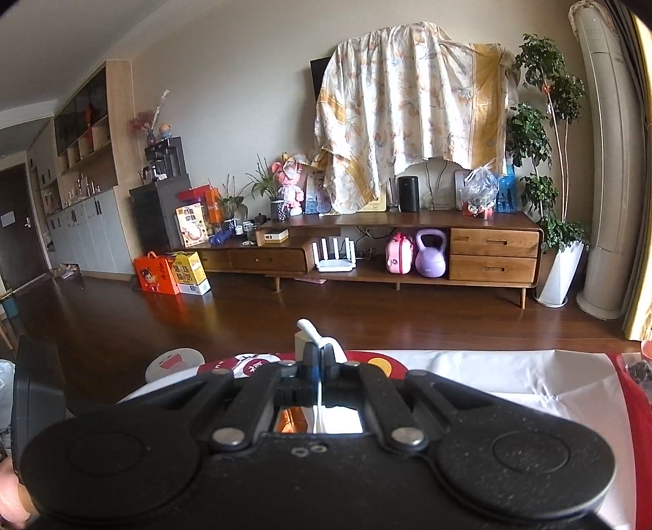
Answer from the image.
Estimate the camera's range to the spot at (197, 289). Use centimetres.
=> Roughly 214.6 cm.
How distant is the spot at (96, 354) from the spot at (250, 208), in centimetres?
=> Just about 153.7 cm.
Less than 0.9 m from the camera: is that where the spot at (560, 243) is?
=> No.
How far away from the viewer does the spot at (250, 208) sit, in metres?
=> About 2.210 m from the camera.
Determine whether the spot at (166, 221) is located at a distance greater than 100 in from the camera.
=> No.
